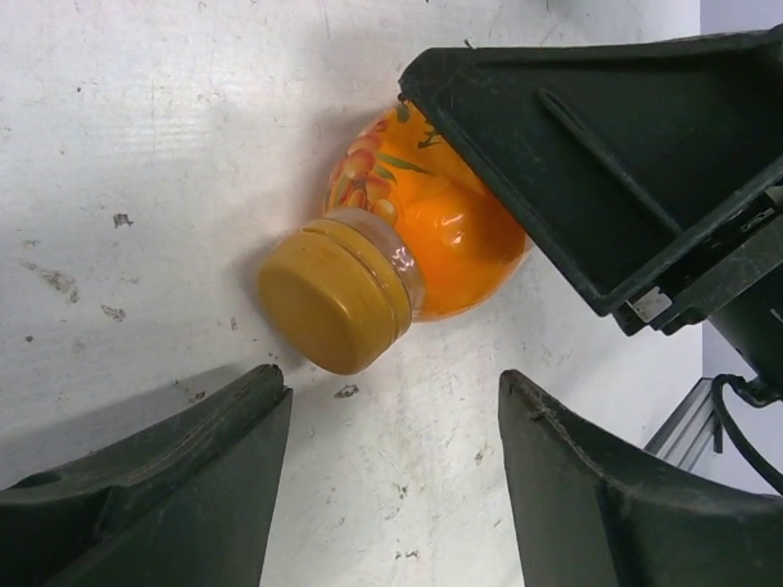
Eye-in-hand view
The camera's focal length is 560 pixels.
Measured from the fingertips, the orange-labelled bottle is 3.4 centimeters away.
